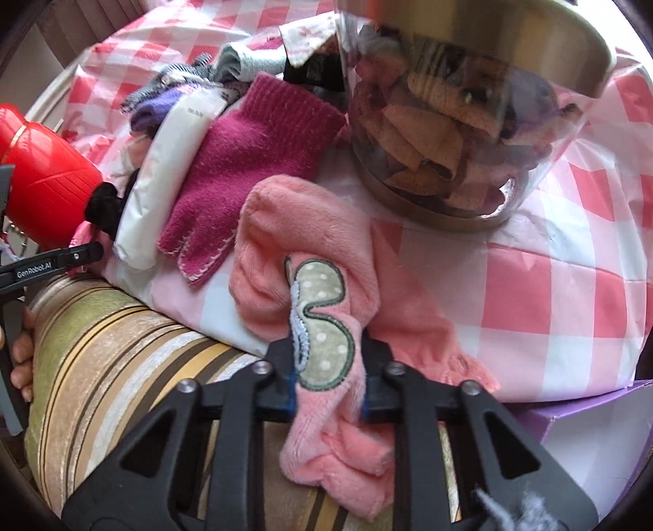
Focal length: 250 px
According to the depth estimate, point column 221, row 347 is 5.4 inches from the camera.
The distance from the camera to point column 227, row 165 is 5.9 inches.
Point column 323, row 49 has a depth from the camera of 4.6 inches.
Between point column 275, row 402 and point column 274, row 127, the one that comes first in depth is point column 275, row 402.
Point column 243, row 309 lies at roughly 5.0 inches from the camera.
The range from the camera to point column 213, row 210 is 5.7 inches.
